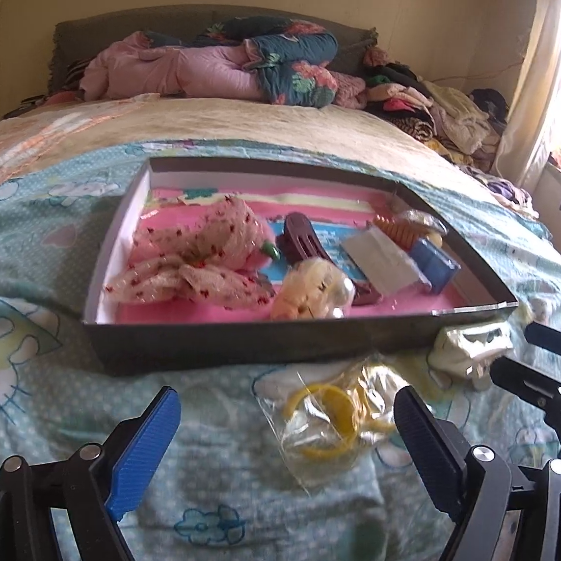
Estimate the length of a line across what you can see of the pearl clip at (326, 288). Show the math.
Physical span: about 4.0 cm
Edges: (280, 288), (355, 288)
Apparent span = 355 - 280 = 75 px
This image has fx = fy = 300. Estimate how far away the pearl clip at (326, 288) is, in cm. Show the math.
Distance = focal length * physical span / apparent span = 300 * 4.0 / 75 = 16.0 cm
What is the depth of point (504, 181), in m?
1.216
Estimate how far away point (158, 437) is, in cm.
9.0
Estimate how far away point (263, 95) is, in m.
0.943
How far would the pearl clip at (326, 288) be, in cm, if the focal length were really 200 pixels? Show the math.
Distance = focal length * physical span / apparent span = 200 * 4.0 / 75 = 10.7 cm
